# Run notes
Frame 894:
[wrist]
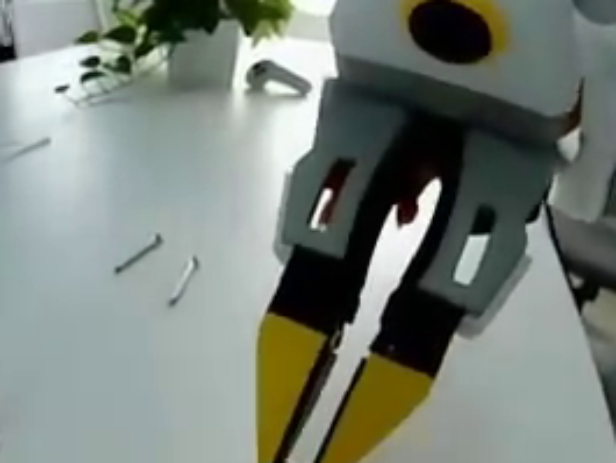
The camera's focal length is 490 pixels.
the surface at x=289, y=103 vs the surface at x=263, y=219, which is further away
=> The surface at x=289, y=103
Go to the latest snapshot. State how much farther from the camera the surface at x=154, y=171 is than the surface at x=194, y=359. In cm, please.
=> About 22.3 centimetres
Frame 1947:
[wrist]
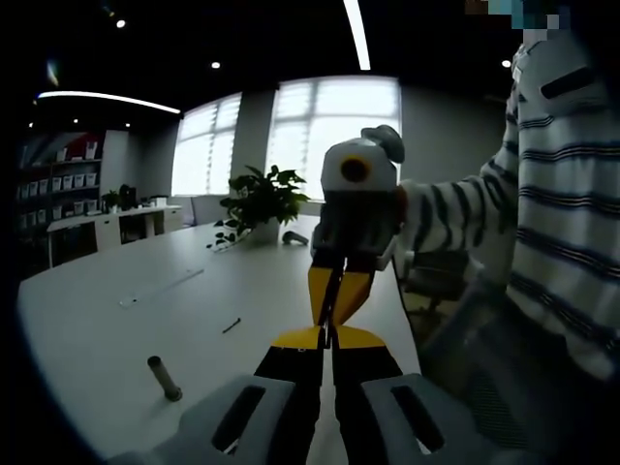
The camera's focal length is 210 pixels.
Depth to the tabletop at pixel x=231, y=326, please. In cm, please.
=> About 32.2 centimetres
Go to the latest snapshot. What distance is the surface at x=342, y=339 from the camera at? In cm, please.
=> About 9.4 centimetres
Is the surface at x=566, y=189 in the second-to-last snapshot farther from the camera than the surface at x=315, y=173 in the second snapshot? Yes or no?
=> No
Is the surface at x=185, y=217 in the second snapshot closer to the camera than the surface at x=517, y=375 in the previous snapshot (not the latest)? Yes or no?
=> No
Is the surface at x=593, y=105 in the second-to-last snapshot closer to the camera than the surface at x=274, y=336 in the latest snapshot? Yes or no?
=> Yes
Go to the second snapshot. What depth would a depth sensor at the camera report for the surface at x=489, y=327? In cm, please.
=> About 19.5 centimetres
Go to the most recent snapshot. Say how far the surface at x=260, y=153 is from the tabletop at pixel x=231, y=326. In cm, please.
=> About 275.0 centimetres
